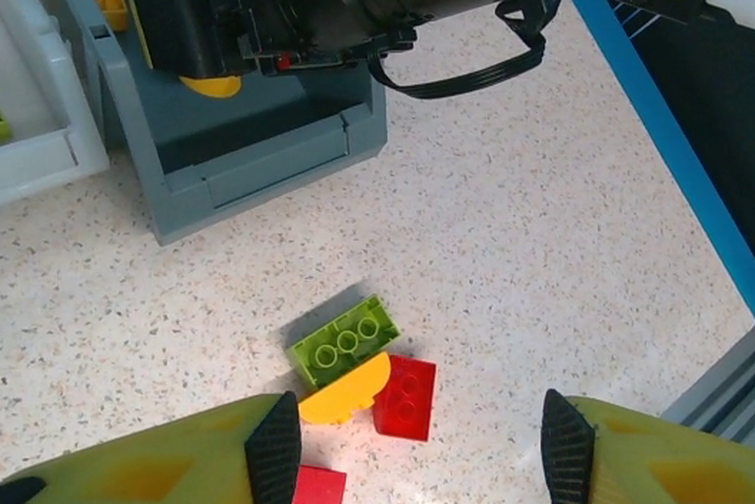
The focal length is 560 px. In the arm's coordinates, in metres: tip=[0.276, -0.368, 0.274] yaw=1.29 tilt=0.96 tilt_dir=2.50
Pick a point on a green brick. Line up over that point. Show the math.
Green brick: at (345, 338)
Where the gripper would land: (214, 443)
Gap right in the image: about 0.069 m
Gap up in the image: about 0.063 m
Image right, in the arm's axes = (cos(yaw), sin(yaw)) = (cos(1.29), sin(1.29)) = (0.277, 0.961)
Image up, in the arm's axes = (-sin(yaw), cos(yaw)) = (-0.961, 0.277)
Move = gap right * image right + gap up * image up = 0.069 * (0.277, 0.961) + 0.063 * (-0.961, 0.277) = (-0.041, 0.084) m
Target = tip + move = (0.276, -0.368) + (-0.041, 0.084) = (0.235, -0.284) m
Distance to move = sqrt((-0.041)^2 + 0.084^2) = 0.093 m
Already lined up (within 0.02 m)? 0.093 >= 0.02, so no
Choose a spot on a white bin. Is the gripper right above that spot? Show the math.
White bin: at (29, 156)
Where the gripper would land: (214, 443)
Gap right in the image: about -0.115 m
Gap up in the image: about 0.132 m
Image right, in the arm's axes = (cos(yaw), sin(yaw)) = (cos(1.29), sin(1.29)) = (0.277, 0.961)
Image up, in the arm's axes = (-sin(yaw), cos(yaw)) = (-0.961, 0.277)
Move = gap right * image right + gap up * image up = -0.115 * (0.277, 0.961) + 0.132 * (-0.961, 0.277) = (-0.159, -0.074) m
Target = tip + move = (0.276, -0.368) + (-0.159, -0.074) = (0.117, -0.442) m
Distance to move = sqrt((-0.159)^2 + (-0.074)^2) = 0.175 m
Lined up (within 0.02 m)? 0.175 >= 0.02, so no
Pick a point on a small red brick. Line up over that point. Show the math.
Small red brick: at (318, 491)
Where the gripper would land: (214, 443)
Gap right in the image: about 0.053 m
Gap up in the image: about -0.023 m
Image right, in the arm's axes = (cos(yaw), sin(yaw)) = (cos(1.29), sin(1.29)) = (0.277, 0.961)
Image up, in the arm's axes = (-sin(yaw), cos(yaw)) = (-0.961, 0.277)
Move = gap right * image right + gap up * image up = 0.053 * (0.277, 0.961) + (-0.023) * (-0.961, 0.277) = (0.037, 0.045) m
Target = tip + move = (0.276, -0.368) + (0.037, 0.045) = (0.313, -0.323) m
Distance to move = sqrt(0.037^2 + 0.045^2) = 0.058 m
Already lined up (within 0.02 m)? 0.058 >= 0.02, so no
